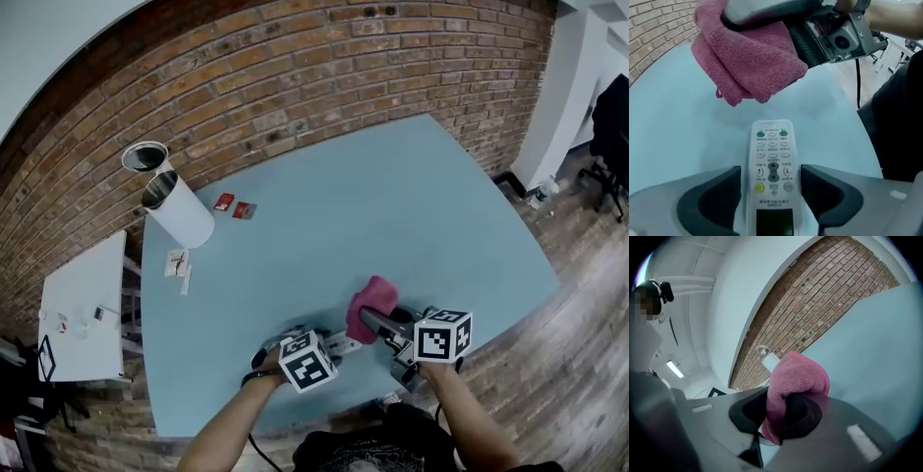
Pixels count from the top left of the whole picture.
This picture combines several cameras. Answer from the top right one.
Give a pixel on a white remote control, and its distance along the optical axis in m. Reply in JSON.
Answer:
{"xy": [773, 184], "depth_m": 0.077}

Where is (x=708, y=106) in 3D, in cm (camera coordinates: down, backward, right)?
(-1.8, -16.1, -11.3)

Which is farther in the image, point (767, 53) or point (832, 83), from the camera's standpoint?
point (832, 83)

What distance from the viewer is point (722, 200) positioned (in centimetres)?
4.6

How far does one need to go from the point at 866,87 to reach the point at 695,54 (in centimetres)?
222.3

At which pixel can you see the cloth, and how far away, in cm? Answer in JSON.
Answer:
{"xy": [749, 55], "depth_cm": 7.5}

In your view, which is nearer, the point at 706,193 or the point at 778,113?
the point at 706,193

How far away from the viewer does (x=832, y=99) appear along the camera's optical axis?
0.17m

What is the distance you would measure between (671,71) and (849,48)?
46.6 cm

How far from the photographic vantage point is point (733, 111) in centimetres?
15.7

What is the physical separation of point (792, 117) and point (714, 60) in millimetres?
117

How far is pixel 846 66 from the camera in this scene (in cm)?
190.3

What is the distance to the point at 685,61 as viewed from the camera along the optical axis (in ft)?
0.94

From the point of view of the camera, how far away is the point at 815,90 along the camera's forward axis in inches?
7.33

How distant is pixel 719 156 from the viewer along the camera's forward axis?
0.384 ft

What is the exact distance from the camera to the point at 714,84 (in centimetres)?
19.5

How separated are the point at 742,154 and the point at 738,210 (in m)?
0.06

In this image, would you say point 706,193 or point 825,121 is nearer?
point 706,193

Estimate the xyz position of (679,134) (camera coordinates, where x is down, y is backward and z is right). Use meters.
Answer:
(0.028, -0.129, -0.147)
